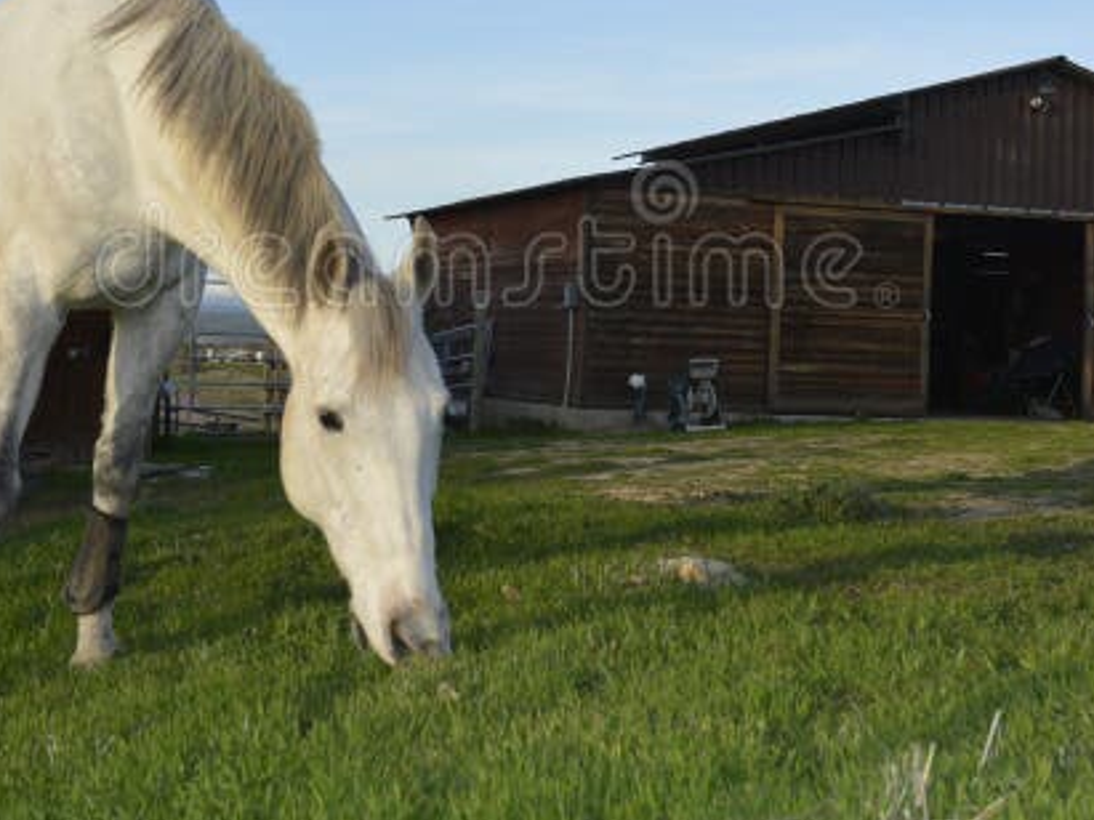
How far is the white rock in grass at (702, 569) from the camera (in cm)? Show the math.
Edges: (659, 566), (747, 578)
Physical span ≈ 35.5 cm
Apparent span = √((747 - 659)² + (578 - 566)²) = 89 px
Focal length ≈ 1480 px
Distance = focal length × physical span / apparent span = 1480 × 35.5 / 89 = 590.3 cm
